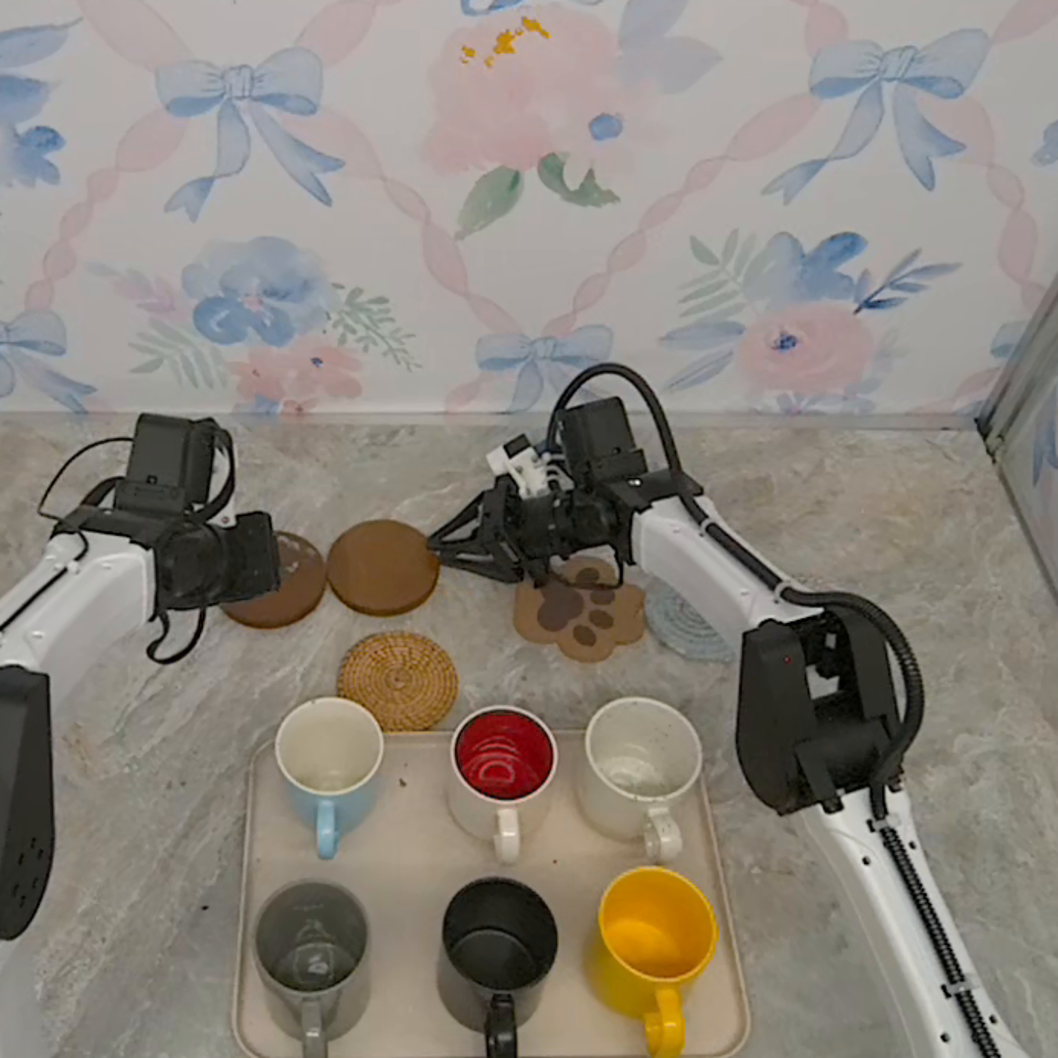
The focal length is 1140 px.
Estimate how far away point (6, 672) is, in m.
0.534
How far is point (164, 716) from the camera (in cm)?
100.5
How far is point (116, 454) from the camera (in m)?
1.203
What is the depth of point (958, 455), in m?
1.206
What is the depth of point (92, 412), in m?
1.256
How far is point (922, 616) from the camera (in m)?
1.076
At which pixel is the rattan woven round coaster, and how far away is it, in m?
(406, 681), 1.022 m
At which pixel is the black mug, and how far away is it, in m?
(495, 958), 0.866 m
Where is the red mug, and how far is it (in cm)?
(503, 759), 94.6 cm
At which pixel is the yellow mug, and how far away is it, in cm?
(657, 927), 85.9 cm
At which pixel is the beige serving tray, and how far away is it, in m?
(408, 851), 0.930 m
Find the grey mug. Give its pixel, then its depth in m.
(313, 947), 0.842 m
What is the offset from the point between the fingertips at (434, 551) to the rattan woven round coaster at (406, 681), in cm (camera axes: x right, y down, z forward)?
-2.8, 11.5, -8.7
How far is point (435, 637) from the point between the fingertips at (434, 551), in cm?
9.4
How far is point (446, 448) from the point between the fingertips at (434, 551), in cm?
15.0
